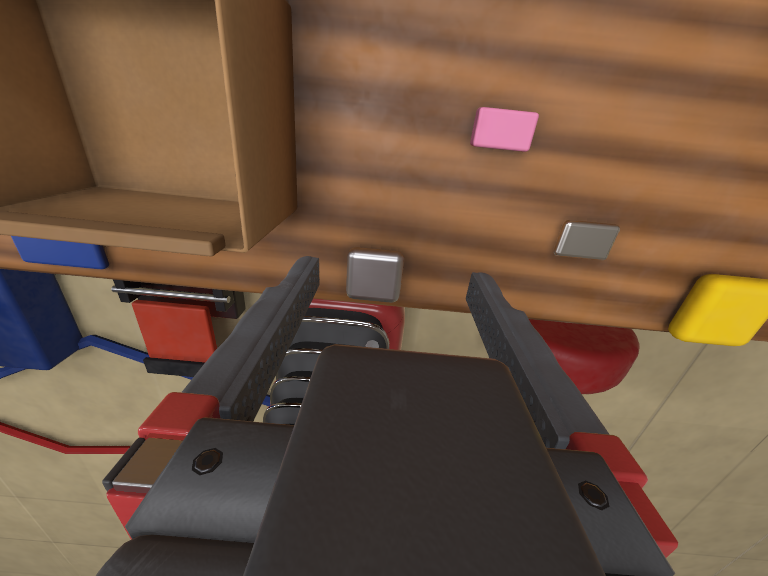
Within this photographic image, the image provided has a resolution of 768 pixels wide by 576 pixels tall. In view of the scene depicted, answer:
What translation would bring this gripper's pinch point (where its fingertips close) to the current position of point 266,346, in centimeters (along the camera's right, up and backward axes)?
(-4.3, -2.4, 7.1)

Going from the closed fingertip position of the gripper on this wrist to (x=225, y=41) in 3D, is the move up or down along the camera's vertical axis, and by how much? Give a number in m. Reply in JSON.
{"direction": "up", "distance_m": 0.118}

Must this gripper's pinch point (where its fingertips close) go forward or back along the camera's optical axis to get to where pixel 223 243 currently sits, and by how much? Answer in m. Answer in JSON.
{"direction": "forward", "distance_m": 0.034}

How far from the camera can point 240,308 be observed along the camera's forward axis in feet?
3.99

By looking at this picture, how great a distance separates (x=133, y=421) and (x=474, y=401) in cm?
218.0

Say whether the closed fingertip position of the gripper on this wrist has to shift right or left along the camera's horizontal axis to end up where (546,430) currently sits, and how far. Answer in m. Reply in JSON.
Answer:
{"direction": "right", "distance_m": 0.038}

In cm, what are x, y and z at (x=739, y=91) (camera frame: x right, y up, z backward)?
(29.3, 16.2, -25.5)

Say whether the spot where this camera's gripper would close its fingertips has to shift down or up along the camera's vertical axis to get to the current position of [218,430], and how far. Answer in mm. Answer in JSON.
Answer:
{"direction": "down", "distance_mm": 32}

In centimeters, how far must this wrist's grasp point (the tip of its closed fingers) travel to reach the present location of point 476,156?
18.2

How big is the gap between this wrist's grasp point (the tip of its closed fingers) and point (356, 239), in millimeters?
167

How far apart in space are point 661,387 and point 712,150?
1.59 metres

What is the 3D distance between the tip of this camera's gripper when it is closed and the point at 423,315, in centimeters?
111.2

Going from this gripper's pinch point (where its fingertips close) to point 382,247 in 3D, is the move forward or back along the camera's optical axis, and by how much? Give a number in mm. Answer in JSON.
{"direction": "forward", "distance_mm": 160}

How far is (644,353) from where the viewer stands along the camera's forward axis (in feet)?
4.32

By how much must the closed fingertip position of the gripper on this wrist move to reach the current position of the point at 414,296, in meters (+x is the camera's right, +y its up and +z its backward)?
(0.029, -0.015, -0.186)

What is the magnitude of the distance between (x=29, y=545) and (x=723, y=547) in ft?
16.08

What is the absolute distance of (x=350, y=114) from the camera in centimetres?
27.2

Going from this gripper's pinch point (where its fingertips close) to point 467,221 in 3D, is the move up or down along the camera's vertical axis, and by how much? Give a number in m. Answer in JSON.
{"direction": "up", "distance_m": 0.062}

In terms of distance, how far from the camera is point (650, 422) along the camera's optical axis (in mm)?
1508

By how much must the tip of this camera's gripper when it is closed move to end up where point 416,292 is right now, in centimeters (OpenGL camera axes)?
(3.2, -1.0, -18.4)
